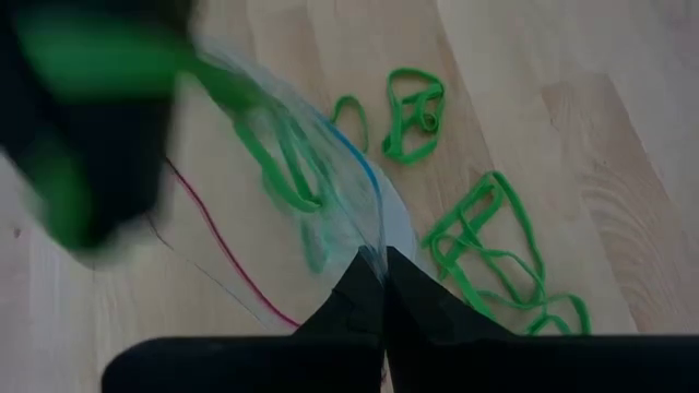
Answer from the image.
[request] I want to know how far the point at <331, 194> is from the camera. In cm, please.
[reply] Close to 21.6 cm.
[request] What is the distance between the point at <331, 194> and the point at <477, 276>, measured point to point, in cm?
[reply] Looks like 9.7 cm.
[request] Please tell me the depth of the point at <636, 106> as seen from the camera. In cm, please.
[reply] Around 21.1 cm.
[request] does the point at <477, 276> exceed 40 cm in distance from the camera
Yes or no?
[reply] No.
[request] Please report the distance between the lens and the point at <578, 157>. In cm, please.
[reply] The depth is 20.8 cm.
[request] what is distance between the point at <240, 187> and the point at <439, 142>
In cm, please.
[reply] It's about 12.8 cm.
